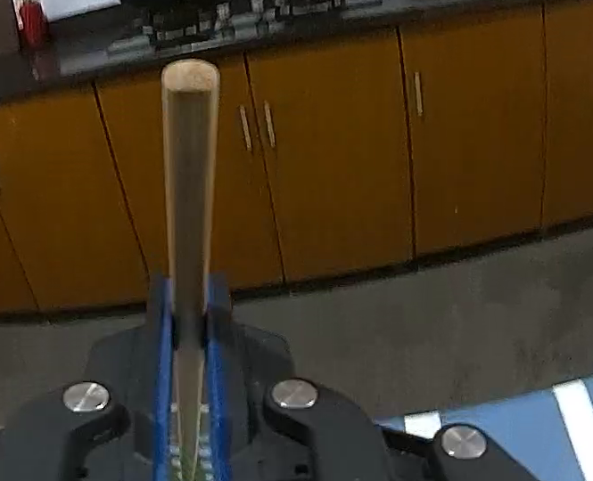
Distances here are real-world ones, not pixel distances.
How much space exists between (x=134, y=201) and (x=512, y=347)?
3.413ft

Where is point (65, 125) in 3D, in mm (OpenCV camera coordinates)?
(-574, -283, 1262)

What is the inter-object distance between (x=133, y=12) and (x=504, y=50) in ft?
3.820

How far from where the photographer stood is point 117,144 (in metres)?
1.304

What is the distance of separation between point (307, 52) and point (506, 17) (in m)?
0.526

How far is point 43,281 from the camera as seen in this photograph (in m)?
1.507

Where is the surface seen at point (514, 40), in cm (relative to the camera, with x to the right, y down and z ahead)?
(57.8, -47.8, 125.8)

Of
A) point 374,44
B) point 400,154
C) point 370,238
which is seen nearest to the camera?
point 374,44

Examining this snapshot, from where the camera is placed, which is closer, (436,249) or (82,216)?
(82,216)

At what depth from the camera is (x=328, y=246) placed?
1516mm

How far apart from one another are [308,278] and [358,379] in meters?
0.383

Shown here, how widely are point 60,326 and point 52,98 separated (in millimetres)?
735

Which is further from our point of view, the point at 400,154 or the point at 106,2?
the point at 106,2

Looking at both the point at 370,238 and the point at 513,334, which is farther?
the point at 370,238

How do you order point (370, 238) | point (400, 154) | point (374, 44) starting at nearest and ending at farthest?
point (374, 44)
point (400, 154)
point (370, 238)

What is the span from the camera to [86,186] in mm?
1355

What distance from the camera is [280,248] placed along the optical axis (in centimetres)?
150.6

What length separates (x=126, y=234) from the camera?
4.719 feet

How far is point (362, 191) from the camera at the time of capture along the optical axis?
143.6cm

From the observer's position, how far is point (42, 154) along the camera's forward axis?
1296 mm

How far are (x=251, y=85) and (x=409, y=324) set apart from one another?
0.733m

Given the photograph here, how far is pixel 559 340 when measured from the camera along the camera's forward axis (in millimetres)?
1254

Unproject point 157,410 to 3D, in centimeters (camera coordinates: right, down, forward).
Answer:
(-2.0, 2.6, 7.8)
